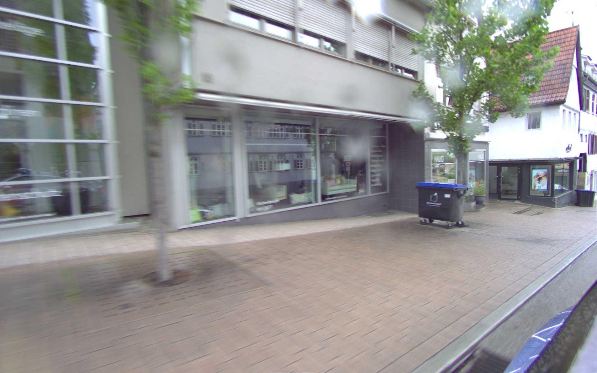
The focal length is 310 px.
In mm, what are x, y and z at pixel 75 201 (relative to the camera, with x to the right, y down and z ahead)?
(-4217, 350, 5940)

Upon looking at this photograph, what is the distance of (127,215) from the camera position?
293 inches

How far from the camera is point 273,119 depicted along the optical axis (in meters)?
8.76

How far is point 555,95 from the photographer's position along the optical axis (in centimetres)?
1702

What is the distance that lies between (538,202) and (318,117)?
15780mm

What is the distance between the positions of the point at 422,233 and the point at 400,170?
4.89 metres

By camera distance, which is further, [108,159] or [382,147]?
[382,147]

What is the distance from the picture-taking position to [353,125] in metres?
11.9

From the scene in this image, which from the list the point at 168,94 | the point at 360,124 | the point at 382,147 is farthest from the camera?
the point at 382,147

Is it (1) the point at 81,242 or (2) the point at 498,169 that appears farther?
(2) the point at 498,169

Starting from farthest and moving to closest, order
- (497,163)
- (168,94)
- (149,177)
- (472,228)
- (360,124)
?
(497,163) > (360,124) > (472,228) > (149,177) > (168,94)

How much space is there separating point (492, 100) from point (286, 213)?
7.17m

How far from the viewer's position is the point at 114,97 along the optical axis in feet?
23.5

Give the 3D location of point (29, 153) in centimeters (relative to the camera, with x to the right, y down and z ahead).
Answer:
(-651, -70, 756)

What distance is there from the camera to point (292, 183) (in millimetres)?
13658

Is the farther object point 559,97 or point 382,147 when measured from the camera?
point 559,97

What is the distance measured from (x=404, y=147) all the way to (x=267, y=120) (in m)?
6.35

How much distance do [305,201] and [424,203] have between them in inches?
146

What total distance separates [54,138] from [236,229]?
3934 millimetres

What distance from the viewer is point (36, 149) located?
24.4 ft

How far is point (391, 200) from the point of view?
41.7 feet

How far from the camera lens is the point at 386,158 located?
12609mm

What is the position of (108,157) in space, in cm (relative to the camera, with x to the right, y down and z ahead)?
(-378, -51, 627)
